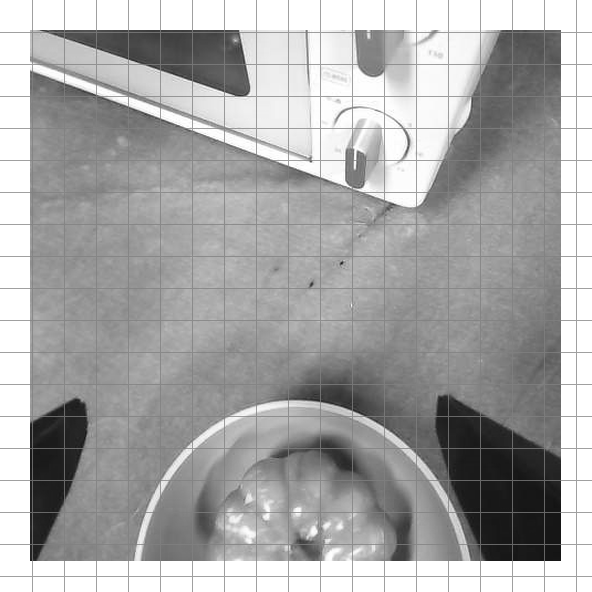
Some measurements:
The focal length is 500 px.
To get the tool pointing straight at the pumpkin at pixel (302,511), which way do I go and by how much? 16 millimeters to the right, 81 millimeters down.
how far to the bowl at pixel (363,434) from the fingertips 115 millimeters.
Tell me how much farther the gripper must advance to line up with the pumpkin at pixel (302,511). 50 millimeters.
